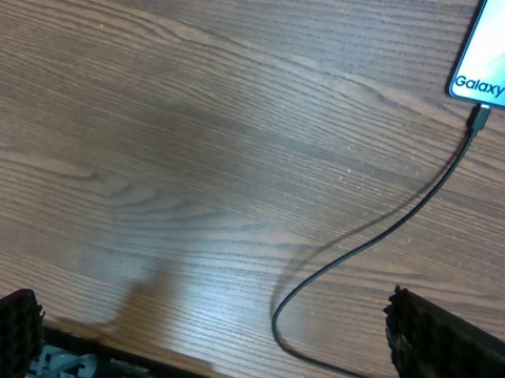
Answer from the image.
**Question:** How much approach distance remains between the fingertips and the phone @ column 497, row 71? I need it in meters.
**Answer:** 0.241 m in the pointing direction.

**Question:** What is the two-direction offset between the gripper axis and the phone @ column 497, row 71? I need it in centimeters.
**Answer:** It's 25.5 cm to the right and 3.5 cm up.

